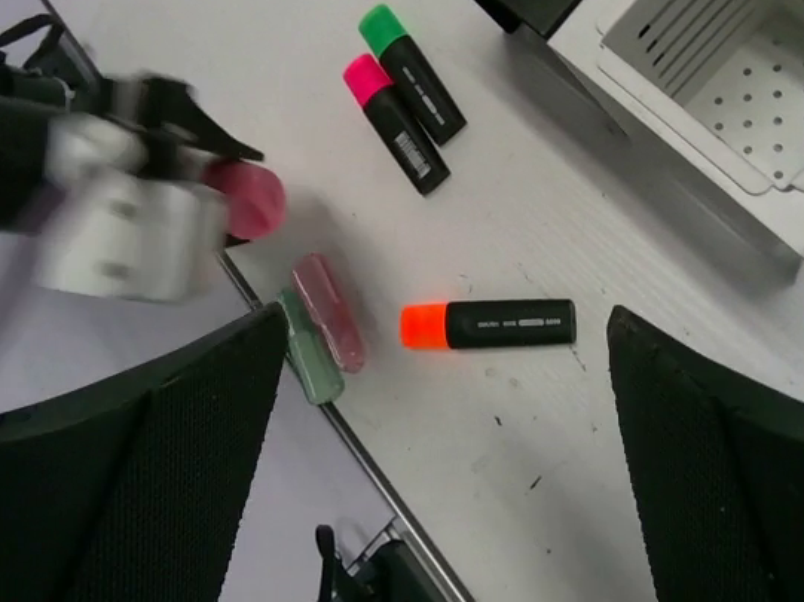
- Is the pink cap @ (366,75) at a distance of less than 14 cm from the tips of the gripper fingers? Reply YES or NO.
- NO
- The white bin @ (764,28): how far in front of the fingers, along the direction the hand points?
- Approximately 16.3 cm.
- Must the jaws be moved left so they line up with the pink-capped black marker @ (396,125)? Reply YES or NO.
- YES
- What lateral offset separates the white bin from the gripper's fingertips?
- Something like 13.8 cm right.
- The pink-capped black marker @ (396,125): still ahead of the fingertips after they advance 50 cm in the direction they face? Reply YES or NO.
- NO
